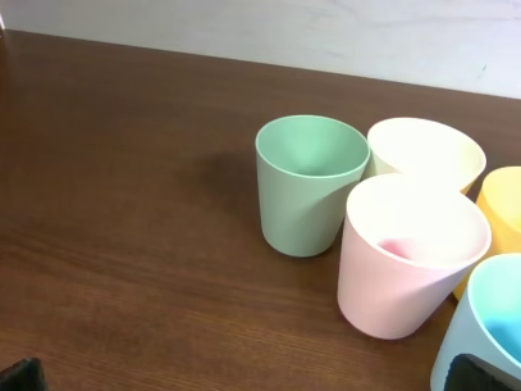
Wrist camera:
Q1. In a mirror-image copy of this picture, where would the green cup near (311, 148) be relative to the soft pink plastic cup near (417, 235): left or right?
[1] right
[2] left
A1. [1]

Q2. To narrow the gap between the soft pink plastic cup near (417, 235) and the green cup near (311, 148) by nudging only the green cup near (311, 148), which side of the green cup near (311, 148) do you touch, left or right, in the camera's view?
[1] left
[2] right
A2. [1]

Q3. Once the picture is rotated 180 degrees, which would have the smaller top-origin y pixel value, the soft pink plastic cup near (417, 235) or the green cup near (311, 148)?
[1] the soft pink plastic cup
[2] the green cup
A3. [1]

